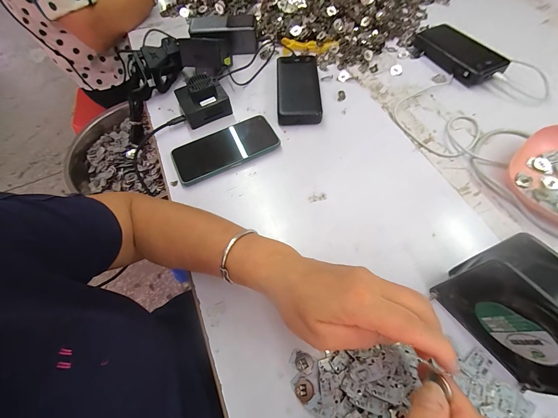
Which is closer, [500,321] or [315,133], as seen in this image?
[500,321]

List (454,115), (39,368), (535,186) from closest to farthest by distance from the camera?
(39,368)
(535,186)
(454,115)

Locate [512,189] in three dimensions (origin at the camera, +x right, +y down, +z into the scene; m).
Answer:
(0.315, -0.027, 0.357)

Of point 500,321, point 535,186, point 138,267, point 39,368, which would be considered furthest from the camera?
point 138,267

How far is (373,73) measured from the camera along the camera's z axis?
1.625 ft

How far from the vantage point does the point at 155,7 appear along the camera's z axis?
24.80 inches

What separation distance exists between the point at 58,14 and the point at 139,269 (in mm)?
901

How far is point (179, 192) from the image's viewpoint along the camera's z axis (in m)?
0.393

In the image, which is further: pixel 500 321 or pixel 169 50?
pixel 169 50

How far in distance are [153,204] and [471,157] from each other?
439 mm

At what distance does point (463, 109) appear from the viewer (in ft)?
1.425

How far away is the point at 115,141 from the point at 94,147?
5.8 cm

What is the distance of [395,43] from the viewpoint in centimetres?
53.3

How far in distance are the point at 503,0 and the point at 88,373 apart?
949 millimetres

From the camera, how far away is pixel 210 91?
0.434m

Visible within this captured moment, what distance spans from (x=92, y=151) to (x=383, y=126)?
2.477 feet

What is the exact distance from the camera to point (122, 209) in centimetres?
28.4

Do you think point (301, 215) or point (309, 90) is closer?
point (301, 215)

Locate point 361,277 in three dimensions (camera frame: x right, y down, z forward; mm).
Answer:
(60, 50, 195)

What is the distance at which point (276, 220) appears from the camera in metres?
0.361

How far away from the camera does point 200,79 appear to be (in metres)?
0.444

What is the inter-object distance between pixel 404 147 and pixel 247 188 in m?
0.250

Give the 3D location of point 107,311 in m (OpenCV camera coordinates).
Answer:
(-0.161, 0.096, 0.249)
